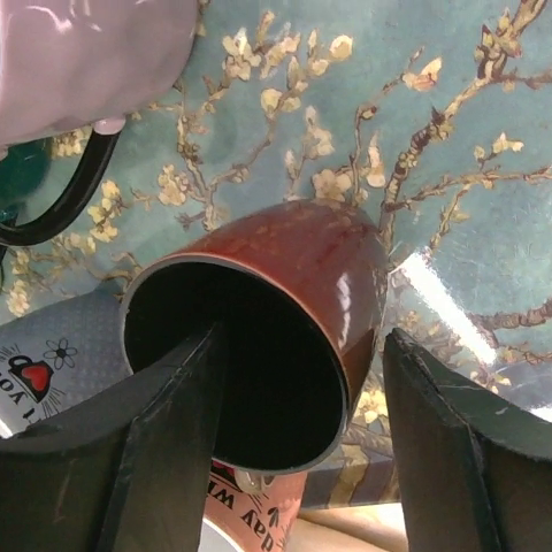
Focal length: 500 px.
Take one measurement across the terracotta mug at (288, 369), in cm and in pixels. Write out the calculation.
Physical size ≈ 6.3 cm
Edges: (218, 228), (330, 452)
Size in the image = √((330 − 218)² + (452 − 228)²) = 250 px
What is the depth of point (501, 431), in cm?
7.5
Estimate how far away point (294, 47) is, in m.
0.171
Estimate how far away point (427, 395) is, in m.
0.096
